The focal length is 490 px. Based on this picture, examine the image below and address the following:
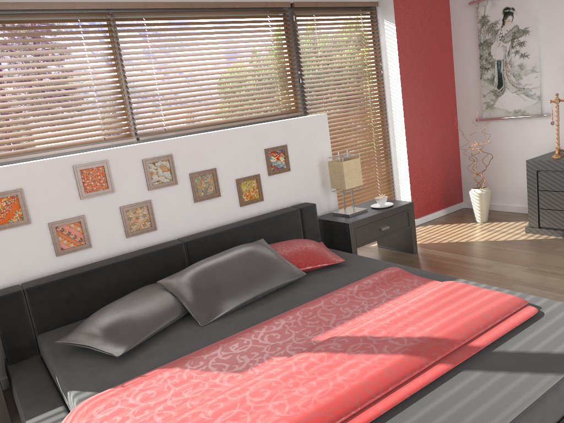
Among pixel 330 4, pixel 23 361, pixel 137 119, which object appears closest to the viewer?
pixel 23 361

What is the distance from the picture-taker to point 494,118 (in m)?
4.62

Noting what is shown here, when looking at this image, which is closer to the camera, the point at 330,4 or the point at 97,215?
the point at 97,215

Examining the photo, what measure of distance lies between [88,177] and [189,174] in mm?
640

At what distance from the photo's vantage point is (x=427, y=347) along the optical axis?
5.92ft

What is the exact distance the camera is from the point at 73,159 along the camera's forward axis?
2.82 meters

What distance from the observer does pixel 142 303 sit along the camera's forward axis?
245 centimetres

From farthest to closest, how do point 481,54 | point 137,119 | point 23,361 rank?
point 481,54 → point 137,119 → point 23,361

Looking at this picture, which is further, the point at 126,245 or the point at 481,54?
the point at 481,54

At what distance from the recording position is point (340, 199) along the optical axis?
440 centimetres

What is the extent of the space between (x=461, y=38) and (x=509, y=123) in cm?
96

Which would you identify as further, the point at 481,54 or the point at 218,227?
the point at 481,54

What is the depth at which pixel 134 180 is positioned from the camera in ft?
9.95

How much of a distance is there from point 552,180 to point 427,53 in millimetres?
1671

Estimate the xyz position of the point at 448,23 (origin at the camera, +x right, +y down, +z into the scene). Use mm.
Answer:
(1626, -1835, 4765)

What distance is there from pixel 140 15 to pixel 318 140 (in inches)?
61.2

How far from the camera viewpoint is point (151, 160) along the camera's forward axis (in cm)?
307

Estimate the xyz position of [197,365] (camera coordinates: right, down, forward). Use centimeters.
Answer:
(-34, 62, 195)

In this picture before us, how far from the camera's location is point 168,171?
124 inches

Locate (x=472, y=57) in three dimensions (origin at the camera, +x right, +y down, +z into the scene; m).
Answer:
(1.83, -1.48, 4.69)

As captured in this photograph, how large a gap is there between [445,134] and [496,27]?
1.05 meters

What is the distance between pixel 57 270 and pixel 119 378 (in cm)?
109

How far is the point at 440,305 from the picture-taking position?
2.13 metres
